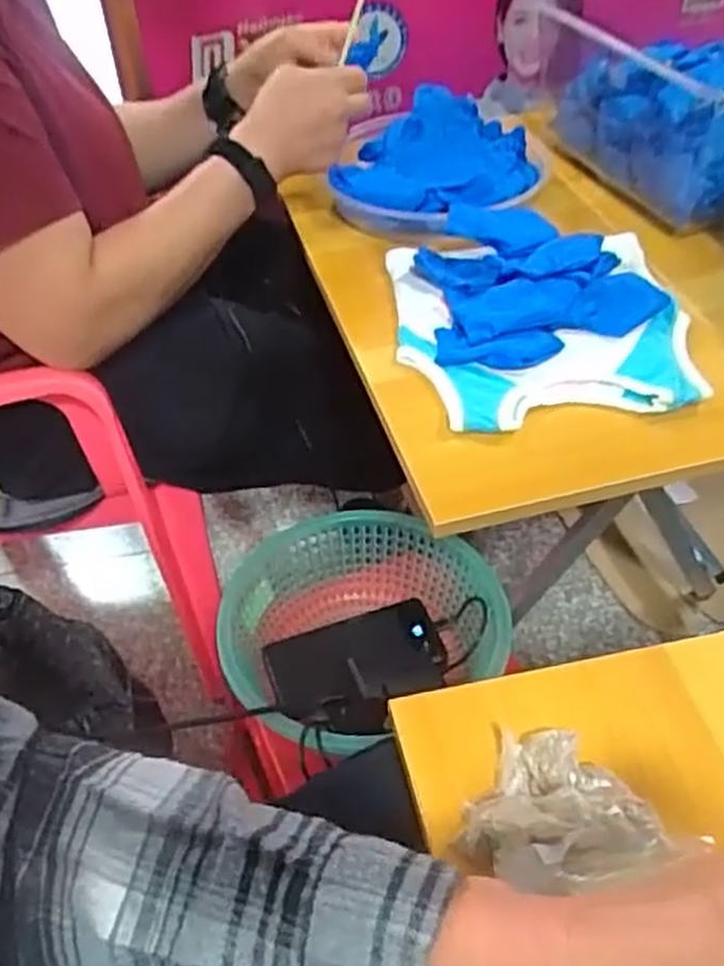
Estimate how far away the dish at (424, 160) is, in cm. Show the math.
Edge pixels: (327, 173), (546, 173)
Real size ≈ 22.6 cm
Size in pixels = 546 - 327 = 219 px
Focal length ≈ 840 px
Depth = focal length × real size / size in pixels = 840 × 22.6 / 219 = 86.7 cm
